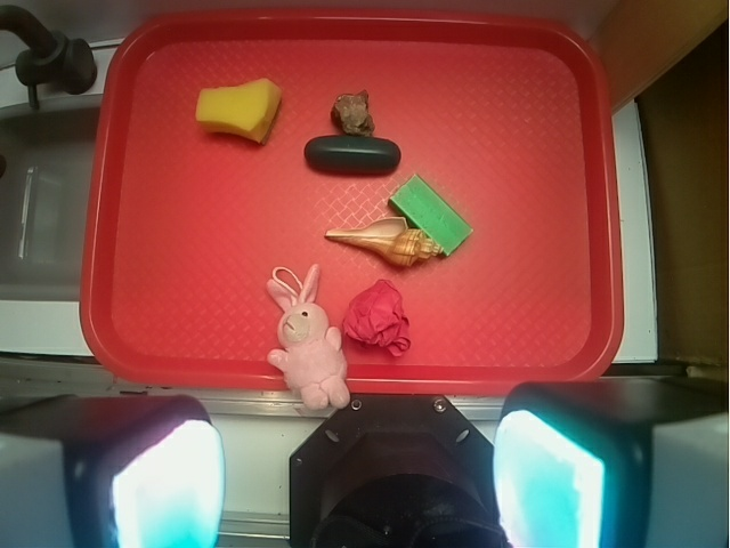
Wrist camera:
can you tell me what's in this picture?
a red tray with a handful of small things on it, including a soft toy, a shell, a yellow sponge-like piece, a rock, a dark rounded object, a green block and a crumpled pink thing, with parts of a gripper at the bottom.
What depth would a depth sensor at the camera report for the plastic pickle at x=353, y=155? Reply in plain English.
The distance between the lens and the plastic pickle at x=353, y=155 is 28.3 cm.
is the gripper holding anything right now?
no, nothing
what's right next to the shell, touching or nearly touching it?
the bright green block is right next to the shell.
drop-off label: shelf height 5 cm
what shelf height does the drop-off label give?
5 cm
